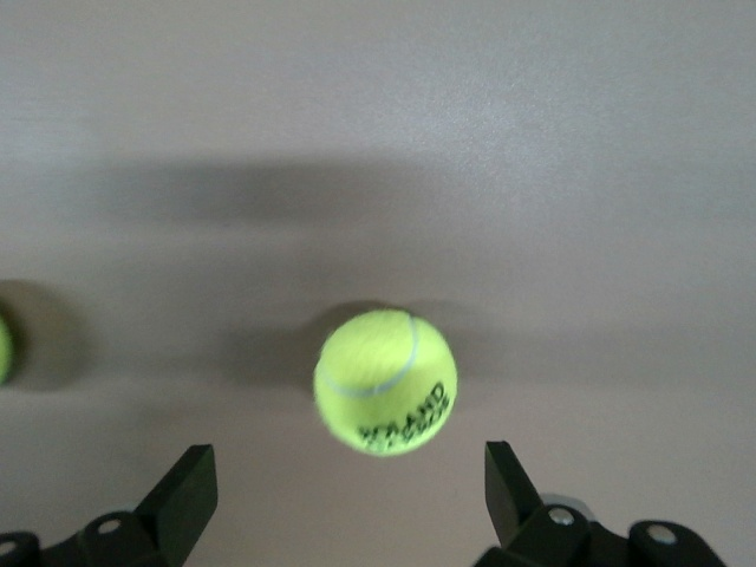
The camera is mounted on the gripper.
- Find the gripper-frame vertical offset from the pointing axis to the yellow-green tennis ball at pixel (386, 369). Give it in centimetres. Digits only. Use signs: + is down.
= -2.1
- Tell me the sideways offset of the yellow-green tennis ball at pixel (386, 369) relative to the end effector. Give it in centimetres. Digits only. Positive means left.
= -1.4
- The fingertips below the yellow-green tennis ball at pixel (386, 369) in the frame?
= yes
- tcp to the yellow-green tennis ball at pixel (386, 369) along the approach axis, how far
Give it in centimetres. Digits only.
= 3.0
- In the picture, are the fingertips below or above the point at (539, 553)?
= above
